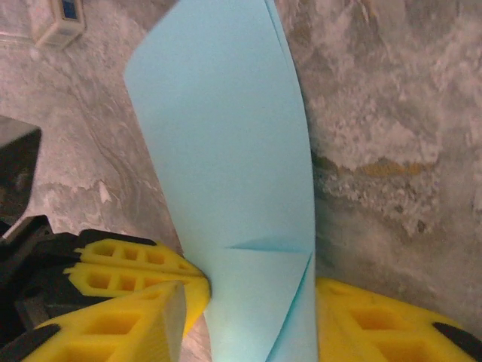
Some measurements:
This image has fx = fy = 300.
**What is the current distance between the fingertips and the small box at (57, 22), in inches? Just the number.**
7.9

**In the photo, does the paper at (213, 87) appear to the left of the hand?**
Yes

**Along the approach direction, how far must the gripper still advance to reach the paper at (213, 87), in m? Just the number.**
0.056

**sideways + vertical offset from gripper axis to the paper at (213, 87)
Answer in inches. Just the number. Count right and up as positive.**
(-0.5, 2.2)

